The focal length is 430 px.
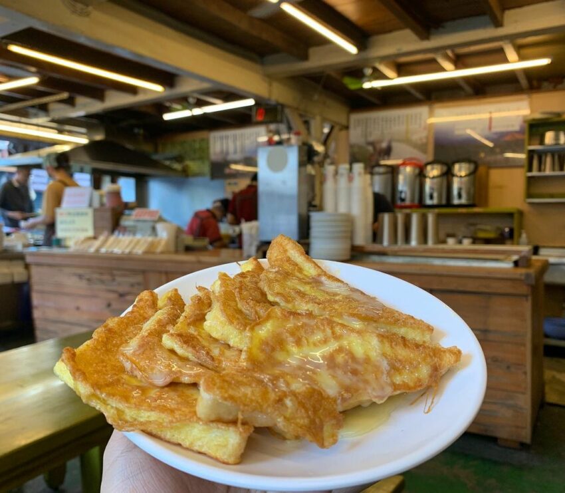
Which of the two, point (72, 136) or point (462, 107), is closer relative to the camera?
point (462, 107)

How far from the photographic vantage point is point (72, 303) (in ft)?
12.4

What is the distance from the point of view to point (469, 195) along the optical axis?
5.55 m

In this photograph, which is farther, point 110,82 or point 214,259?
point 110,82

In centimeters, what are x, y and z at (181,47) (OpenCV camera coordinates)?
(-89, -174, 377)

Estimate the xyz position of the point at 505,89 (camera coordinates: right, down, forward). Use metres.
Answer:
(3.01, -2.12, 5.82)

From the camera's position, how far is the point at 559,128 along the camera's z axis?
5398 millimetres

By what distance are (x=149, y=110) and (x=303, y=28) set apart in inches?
162

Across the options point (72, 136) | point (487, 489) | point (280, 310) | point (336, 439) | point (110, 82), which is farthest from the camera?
point (72, 136)

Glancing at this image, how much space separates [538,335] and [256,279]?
2561 millimetres

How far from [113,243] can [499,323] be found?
3031 millimetres

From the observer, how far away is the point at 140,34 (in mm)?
3463

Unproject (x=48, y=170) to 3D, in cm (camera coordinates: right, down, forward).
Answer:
(-295, -95, 543)

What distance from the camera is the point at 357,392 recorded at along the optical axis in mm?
625

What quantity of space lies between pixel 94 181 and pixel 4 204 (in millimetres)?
1623

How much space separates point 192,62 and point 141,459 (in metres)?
3.77

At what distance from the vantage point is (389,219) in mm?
3031

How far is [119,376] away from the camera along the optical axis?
0.66 meters

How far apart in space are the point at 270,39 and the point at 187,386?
151 inches

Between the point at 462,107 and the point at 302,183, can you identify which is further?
the point at 462,107

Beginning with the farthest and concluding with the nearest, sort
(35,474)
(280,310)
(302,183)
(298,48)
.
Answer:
1. (298,48)
2. (302,183)
3. (35,474)
4. (280,310)

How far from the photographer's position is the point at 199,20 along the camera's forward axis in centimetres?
371

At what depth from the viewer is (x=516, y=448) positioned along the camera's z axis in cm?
249
